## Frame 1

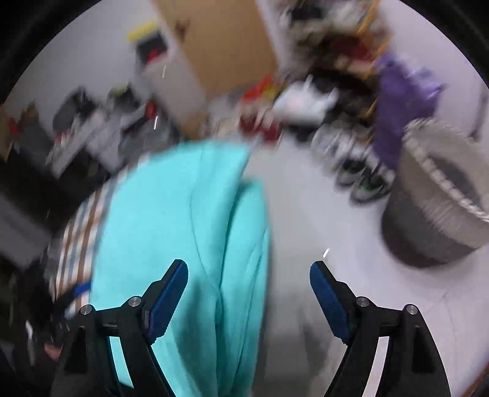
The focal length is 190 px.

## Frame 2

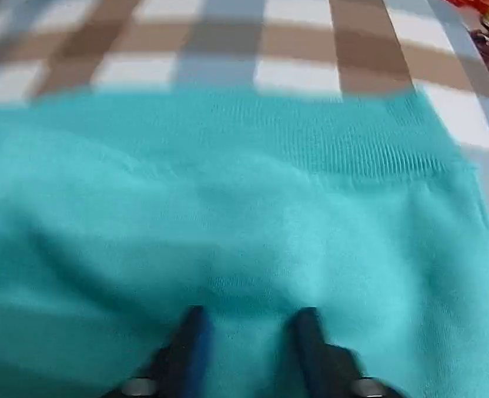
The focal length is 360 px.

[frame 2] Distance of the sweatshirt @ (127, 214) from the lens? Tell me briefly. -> The sweatshirt @ (127, 214) sits about 142 mm away.
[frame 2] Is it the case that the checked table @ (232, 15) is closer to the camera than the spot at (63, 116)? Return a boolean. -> false
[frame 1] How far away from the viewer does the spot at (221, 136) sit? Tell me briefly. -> Approximately 1075 mm.
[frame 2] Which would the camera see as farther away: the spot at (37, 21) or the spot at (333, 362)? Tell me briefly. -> The spot at (37, 21) lies farther out.
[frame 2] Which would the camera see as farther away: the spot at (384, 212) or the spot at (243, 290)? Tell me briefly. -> The spot at (384, 212) lies farther out.
